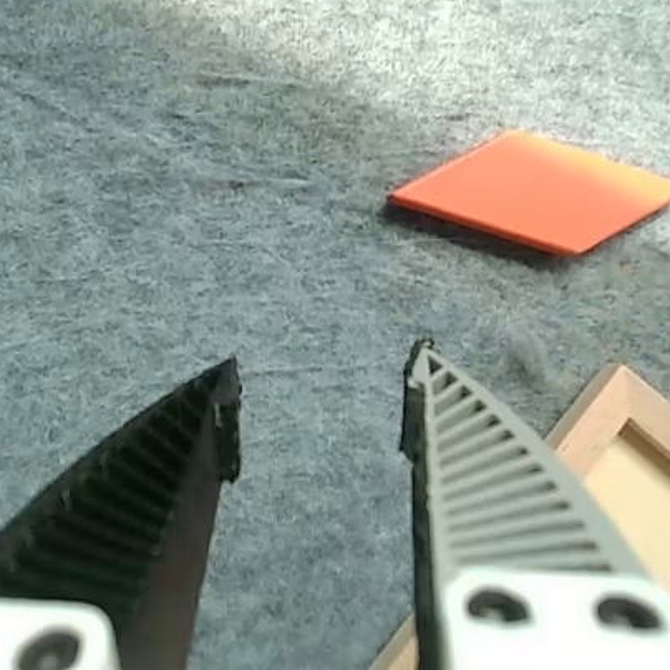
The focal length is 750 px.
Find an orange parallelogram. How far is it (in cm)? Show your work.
Location: (538, 189)
Opposite edges: (523, 243), (554, 142)
Size in the image = sqrt((554 - 523)^2 + (243 - 142)^2) = 106 px
Real size ≈ 2.6 cm
Depth = focal length * real size / size in the image = 750 * 2.6 / 106 = 18.4 cm
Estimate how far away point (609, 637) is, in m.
0.070
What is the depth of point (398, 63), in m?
0.191
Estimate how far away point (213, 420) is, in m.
0.122
